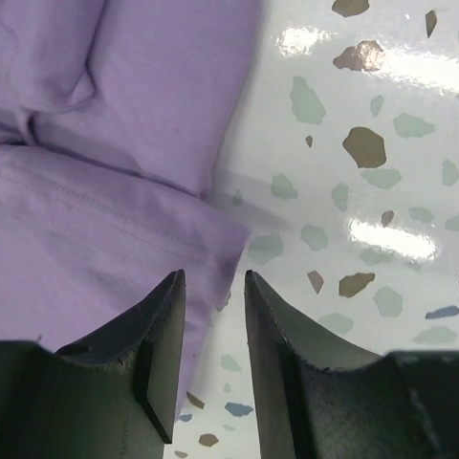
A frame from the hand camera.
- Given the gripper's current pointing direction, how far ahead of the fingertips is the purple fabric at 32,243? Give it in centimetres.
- ~6.1 cm
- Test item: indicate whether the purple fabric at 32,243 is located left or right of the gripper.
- left
